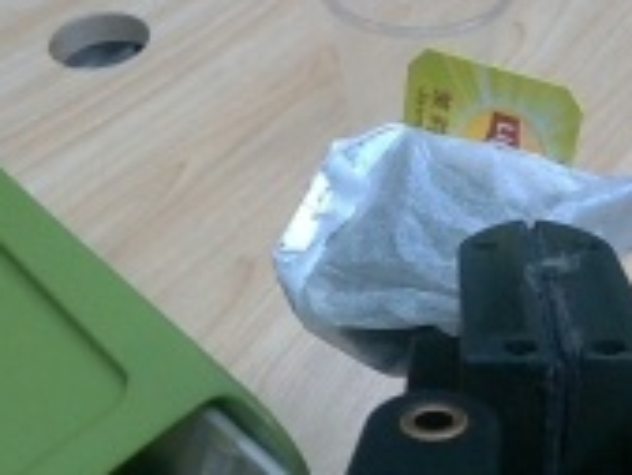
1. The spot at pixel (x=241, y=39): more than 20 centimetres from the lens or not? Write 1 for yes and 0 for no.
1
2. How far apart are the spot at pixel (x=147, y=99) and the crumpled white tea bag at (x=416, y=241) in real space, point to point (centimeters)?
Approx. 31.0 centimetres.
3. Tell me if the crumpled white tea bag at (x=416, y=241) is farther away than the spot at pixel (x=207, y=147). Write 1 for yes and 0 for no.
0
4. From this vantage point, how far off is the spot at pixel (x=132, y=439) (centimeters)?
Approx. 13.4 centimetres.
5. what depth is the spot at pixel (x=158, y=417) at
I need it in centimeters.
Approx. 13.7 centimetres.
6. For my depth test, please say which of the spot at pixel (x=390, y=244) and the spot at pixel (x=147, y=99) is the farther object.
The spot at pixel (x=147, y=99).
